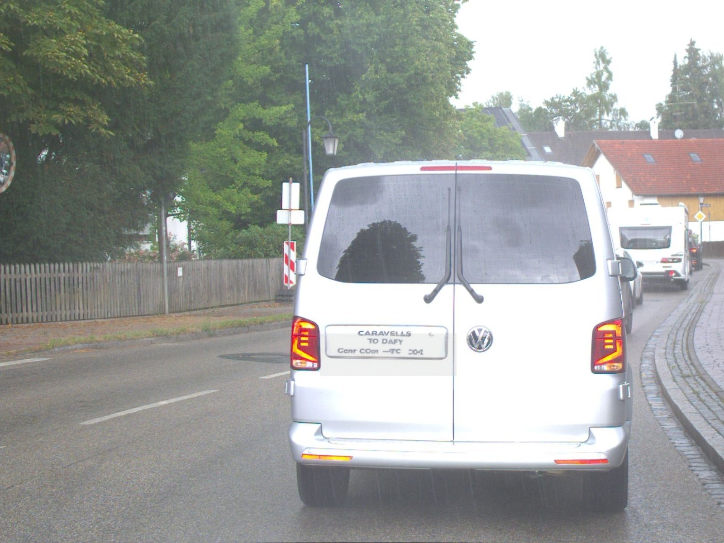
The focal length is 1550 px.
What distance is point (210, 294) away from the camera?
103 ft

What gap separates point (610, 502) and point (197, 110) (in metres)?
20.2

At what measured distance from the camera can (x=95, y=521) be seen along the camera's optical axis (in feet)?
27.9

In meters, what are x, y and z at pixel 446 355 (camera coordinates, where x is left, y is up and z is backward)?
(-0.44, -0.43, -7.98)

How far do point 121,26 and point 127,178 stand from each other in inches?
169

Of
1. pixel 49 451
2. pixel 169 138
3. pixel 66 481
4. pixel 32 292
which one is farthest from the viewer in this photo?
pixel 169 138

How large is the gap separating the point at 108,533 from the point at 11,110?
17950mm

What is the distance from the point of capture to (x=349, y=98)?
4674 cm

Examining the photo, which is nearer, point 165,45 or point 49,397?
point 49,397

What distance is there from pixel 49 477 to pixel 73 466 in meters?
0.50

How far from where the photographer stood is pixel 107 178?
26.9 metres

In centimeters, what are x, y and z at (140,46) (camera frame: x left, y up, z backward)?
(364, 366, -2540)

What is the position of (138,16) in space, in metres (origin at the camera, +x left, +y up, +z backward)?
(3.75, 4.25, -26.01)

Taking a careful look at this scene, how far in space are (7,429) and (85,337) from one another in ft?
29.1

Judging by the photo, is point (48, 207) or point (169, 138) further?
point (169, 138)

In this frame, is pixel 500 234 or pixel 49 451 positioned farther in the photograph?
pixel 49 451

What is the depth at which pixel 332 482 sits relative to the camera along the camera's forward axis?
26.0 ft

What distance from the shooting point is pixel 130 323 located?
26.6 metres

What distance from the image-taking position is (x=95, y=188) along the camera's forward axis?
26794mm

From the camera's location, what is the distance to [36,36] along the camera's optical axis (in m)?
23.3

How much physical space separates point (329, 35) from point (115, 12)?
21.7 m

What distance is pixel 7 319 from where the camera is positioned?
82.7 ft

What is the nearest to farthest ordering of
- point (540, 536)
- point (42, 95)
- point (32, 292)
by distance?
1. point (540, 536)
2. point (42, 95)
3. point (32, 292)
